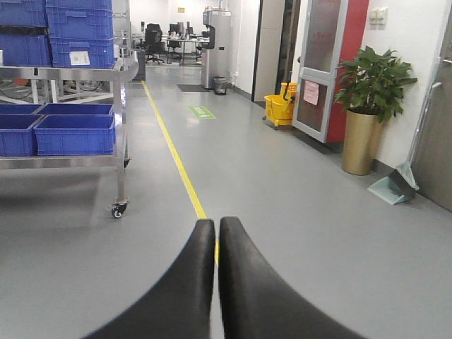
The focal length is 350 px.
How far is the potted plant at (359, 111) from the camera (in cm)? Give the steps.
Actual size ≈ 82.5 cm
Opposite edges: (344, 146), (388, 50)
Size in pixels = √((388 − 344)² + (146 − 50)²) = 106 px
Depth = focal length × actual size / size in pixels = 350 × 82.5 / 106 = 272.4 cm
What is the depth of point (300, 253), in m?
1.856
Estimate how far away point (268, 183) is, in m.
2.677
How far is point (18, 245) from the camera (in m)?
1.775
